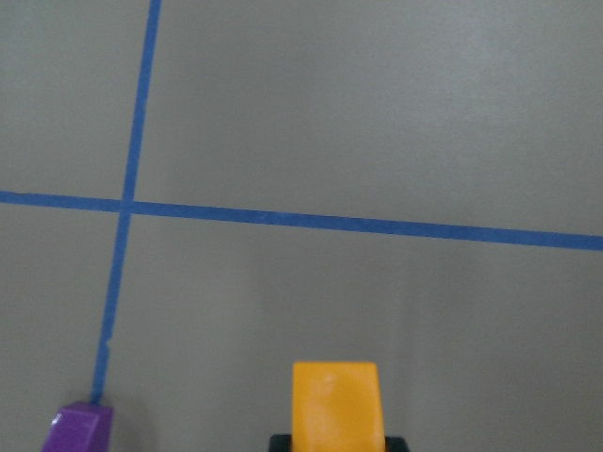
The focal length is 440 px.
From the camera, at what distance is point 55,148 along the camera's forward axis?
35.1 centimetres

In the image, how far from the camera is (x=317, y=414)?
15.6cm

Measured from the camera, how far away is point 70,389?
1.048ft

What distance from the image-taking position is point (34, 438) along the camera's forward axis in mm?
316

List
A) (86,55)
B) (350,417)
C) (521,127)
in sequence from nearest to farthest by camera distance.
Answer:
(350,417) < (521,127) < (86,55)

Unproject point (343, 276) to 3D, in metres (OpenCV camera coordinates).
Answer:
(0.030, 0.037, 0.313)

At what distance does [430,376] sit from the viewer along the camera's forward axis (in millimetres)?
296

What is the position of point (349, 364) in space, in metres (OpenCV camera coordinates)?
(0.018, 0.053, 0.165)

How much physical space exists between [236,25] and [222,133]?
92mm

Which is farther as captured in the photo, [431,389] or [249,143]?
[249,143]

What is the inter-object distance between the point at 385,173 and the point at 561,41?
166 mm

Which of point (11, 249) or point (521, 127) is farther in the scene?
point (11, 249)

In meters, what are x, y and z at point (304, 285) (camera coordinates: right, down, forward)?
(0.002, 0.043, 0.315)

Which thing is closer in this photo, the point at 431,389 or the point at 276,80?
the point at 431,389

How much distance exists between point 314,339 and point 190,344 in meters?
0.09

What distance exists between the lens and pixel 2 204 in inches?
13.75

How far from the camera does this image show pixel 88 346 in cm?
32.3

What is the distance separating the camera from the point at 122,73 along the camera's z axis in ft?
1.17

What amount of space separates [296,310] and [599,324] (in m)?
0.20

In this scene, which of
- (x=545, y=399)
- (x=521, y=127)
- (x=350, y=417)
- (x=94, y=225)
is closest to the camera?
(x=350, y=417)

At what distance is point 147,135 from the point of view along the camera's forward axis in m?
0.34

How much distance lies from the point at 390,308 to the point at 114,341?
0.20 m

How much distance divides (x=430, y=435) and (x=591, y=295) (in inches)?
5.64
